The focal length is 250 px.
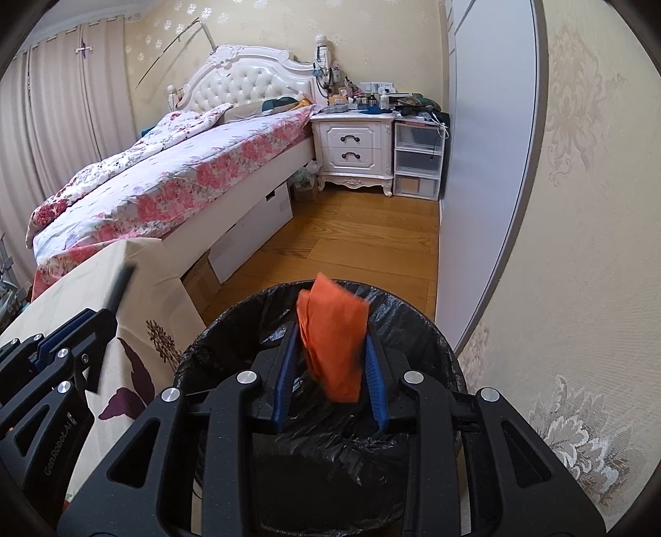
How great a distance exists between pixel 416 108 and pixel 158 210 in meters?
1.48

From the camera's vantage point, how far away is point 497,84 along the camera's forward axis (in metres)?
0.28

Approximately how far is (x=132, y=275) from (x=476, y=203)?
663 millimetres

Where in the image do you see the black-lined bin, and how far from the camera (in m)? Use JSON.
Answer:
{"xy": [413, 331], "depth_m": 0.246}

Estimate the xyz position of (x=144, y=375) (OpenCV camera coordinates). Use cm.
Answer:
(-16.9, 9.9, 16.8)

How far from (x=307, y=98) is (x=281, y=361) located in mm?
2066

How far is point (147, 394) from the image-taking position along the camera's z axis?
15.5 centimetres

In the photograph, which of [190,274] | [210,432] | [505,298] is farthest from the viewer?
[190,274]

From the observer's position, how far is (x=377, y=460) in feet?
0.72

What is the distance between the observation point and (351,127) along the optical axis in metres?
1.43

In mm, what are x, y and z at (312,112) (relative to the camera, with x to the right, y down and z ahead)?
(-130, -1037, 1500)

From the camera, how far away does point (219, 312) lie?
1.02 meters

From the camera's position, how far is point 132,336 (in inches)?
7.36

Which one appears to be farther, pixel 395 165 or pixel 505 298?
pixel 395 165

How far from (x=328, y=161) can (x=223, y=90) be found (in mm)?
1339

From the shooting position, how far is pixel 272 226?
4.556 ft

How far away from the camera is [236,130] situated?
1161 millimetres

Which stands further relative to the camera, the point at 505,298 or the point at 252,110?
the point at 252,110
